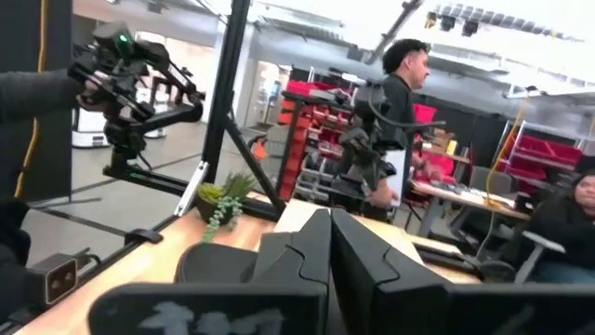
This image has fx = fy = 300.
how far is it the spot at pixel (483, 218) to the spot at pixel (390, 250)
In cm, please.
292.8cm.
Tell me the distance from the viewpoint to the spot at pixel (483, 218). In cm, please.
252.7cm.
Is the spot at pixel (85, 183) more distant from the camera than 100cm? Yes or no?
Yes.
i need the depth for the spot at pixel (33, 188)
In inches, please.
76.6in.
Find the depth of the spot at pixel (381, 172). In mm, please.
663mm.
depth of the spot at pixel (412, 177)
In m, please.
2.318m.
